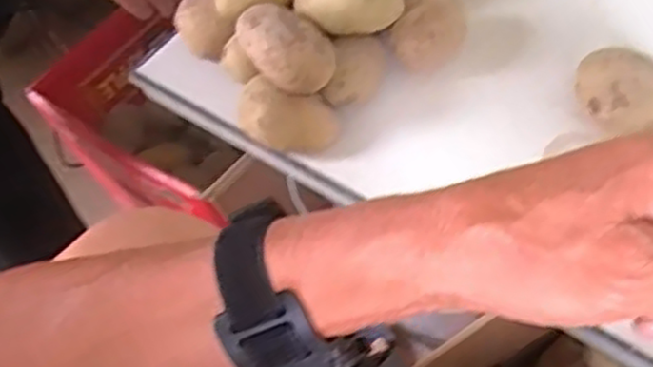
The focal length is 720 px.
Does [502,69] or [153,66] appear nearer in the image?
[502,69]

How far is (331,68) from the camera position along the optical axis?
1.605 ft

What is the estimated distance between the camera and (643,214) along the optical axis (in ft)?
0.77

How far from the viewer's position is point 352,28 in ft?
1.70

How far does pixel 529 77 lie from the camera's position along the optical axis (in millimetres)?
538

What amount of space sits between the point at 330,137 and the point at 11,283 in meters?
0.27

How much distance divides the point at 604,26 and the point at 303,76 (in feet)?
0.81

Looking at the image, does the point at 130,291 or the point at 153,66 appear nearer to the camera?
the point at 130,291

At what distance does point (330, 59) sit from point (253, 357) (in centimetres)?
26.0

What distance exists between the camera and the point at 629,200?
231 mm

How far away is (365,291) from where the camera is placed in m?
0.26

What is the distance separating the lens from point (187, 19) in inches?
22.82

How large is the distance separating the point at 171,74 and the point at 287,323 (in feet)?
1.22

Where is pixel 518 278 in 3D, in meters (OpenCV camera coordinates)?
(0.064, 0.031, 0.232)

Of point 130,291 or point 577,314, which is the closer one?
point 577,314

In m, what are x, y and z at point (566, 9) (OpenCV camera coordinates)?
(0.192, -0.139, 0.568)

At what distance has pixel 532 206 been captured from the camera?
23.5 cm

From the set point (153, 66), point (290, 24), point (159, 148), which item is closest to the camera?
point (290, 24)

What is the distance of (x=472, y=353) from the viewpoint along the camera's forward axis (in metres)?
0.62

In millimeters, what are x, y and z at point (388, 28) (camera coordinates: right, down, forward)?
(47, -111, 529)

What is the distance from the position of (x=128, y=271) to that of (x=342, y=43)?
0.922ft

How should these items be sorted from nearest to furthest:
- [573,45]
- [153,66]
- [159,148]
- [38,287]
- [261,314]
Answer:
1. [261,314]
2. [38,287]
3. [573,45]
4. [153,66]
5. [159,148]

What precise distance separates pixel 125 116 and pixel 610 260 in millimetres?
776
